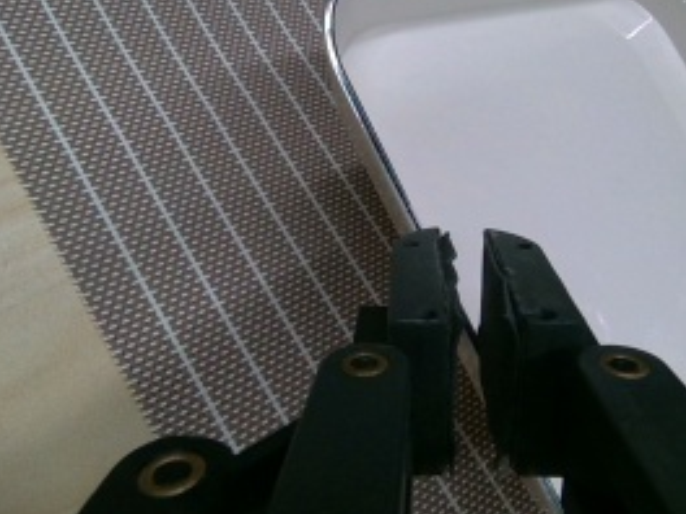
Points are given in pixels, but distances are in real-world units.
- Judging from the image, how far is the point at [307, 14] from the point at [583, 107]?
- 3.9 in
- So how far away from us is the point at [515, 491] in this picture?
- 5.7 in
- Is the separation between the point at [583, 107] and the camera under 4.7 in?
- No
- what is distance of the point at [152, 242] to the camera
- 5.7 in
- Find the depth of the point at [435, 53].
- 6.2 in
